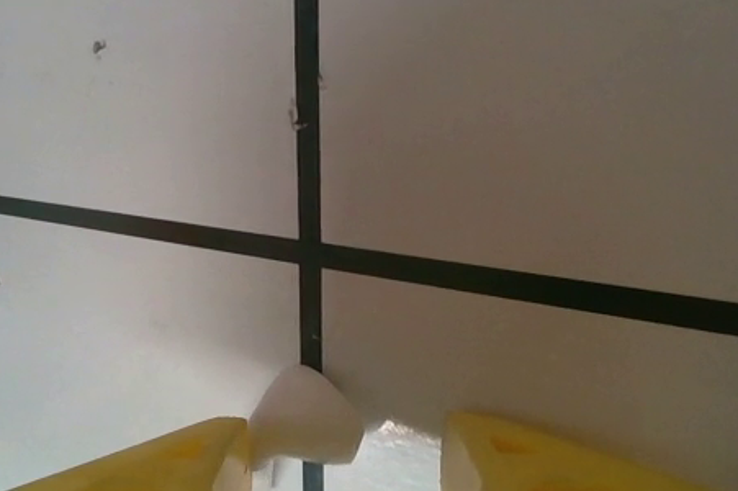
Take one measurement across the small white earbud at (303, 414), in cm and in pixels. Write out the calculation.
Physical span ≈ 1.4 cm
Edge pixels: (300, 365), (307, 460)
Span in pixels = √((307 - 300)² + (460 - 365)²) = 95 px
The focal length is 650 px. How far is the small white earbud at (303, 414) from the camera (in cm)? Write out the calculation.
Distance = focal length × physical span / span in pixels = 650 × 1.4 / 95 = 9.6 cm
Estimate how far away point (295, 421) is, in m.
0.100
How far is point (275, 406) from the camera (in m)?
0.103
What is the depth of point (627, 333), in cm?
7.9
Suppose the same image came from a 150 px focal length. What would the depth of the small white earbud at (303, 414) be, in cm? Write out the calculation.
Distance = focal length × physical span / span in pixels = 150 × 1.4 / 95 = 2.2 cm
